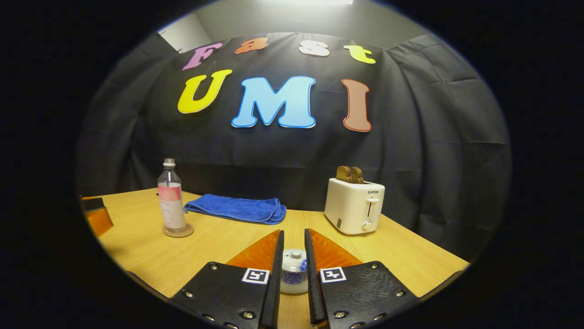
- What depth would a depth sensor at the camera report for point (244, 115)? I need it in meters. Leave out the unit.
= 0.553
- Which one's further back, point (372, 182) or point (299, 217)?
= point (372, 182)
- Depth of point (268, 67) from the viewer? I need it in meters. Leave out the unit.
= 0.568
- Identify the one closer to the camera: point (312, 143) or point (336, 268).
= point (336, 268)
- Say how far point (312, 143) is from point (384, 254). I need it in meters. Leave out the unit.
= 0.496
- the depth at point (384, 254)? I need it in meters. Leave out the unit.
= 0.224
